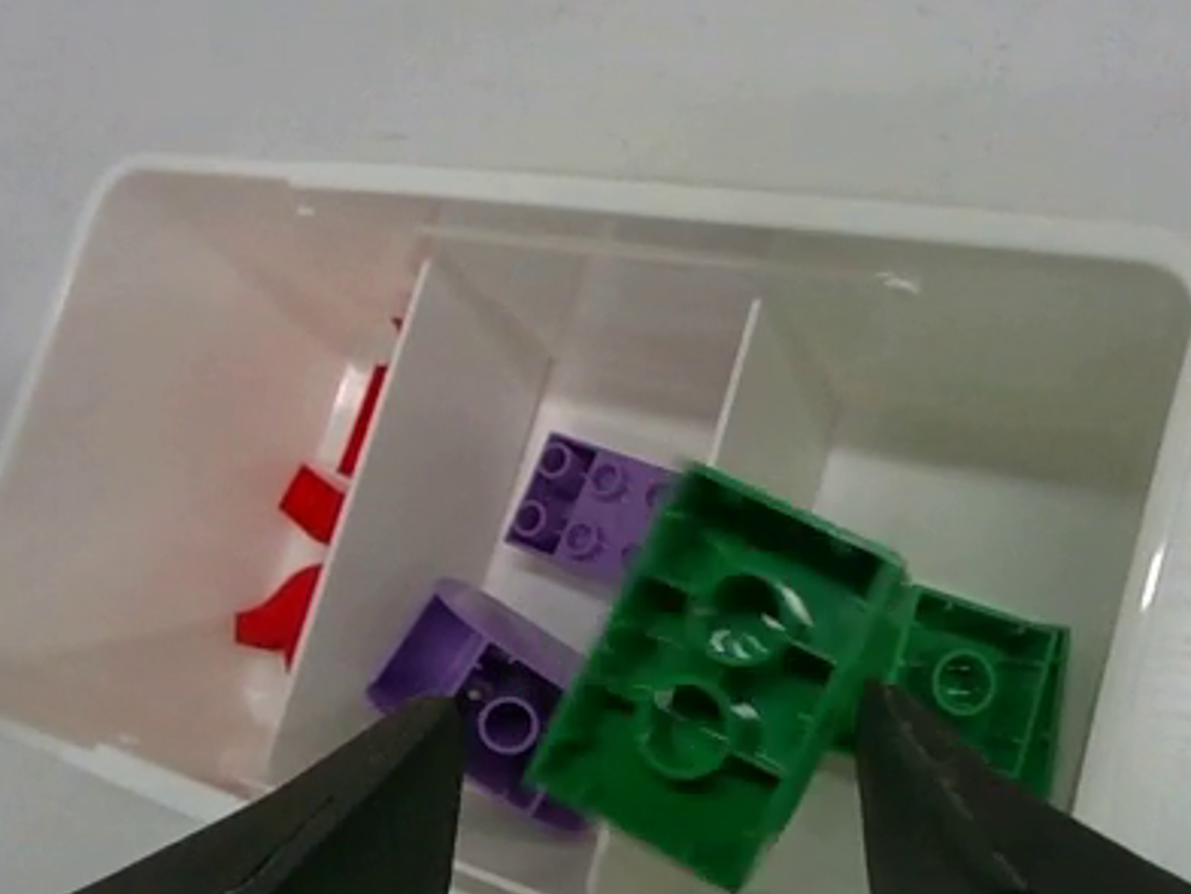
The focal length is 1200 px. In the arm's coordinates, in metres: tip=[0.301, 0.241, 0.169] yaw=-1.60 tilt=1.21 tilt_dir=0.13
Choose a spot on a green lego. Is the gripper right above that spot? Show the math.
Green lego: pixel (689, 731)
Going straight down, the gripper lands at: (777, 761)
Offset right in the image ≈ -0.015 m
Offset up in the image ≈ 0.006 m
Image right, in the arm's axes = (cos(yaw), sin(yaw)) = (cos(-1.60), sin(-1.60)) = (-0.029, -1.000)
Image up, in the arm's axes = (-sin(yaw), cos(yaw)) = (1.000, -0.029)
Move = offset right × image right + offset up × image up = -0.015 × (-0.029, -1.000) + 0.006 × (1.000, -0.029) = (0.006, 0.015) m
New position = tip + move = (0.301, 0.241) + (0.006, 0.015) = (0.307, 0.256) m
Length of the move = √(0.006² + 0.015²) = 0.016 m
Lined up (within 0.02 m)? 0.016 < 0.02, so yes
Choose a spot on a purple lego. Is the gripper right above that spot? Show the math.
Purple lego: pixel (589, 504)
Going straight down, the gripper lands at: (777, 761)
Offset right in the image ≈ -0.070 m
Offset up in the image ≈ 0.076 m
Image right, in the arm's axes = (cos(yaw), sin(yaw)) = (cos(-1.60), sin(-1.60)) = (-0.029, -1.000)
Image up, in the arm's axes = (-sin(yaw), cos(yaw)) = (1.000, -0.029)
Move = offset right × image right + offset up × image up = -0.070 × (-0.029, -1.000) + 0.076 × (1.000, -0.029) = (0.078, 0.068) m
New position = tip + move = (0.301, 0.241) + (0.078, 0.068) = (0.379, 0.309) m
Length of the move = √(0.078² + 0.068²) = 0.103 m
Lined up (within 0.02 m)? 0.103 ≥ 0.02, so no
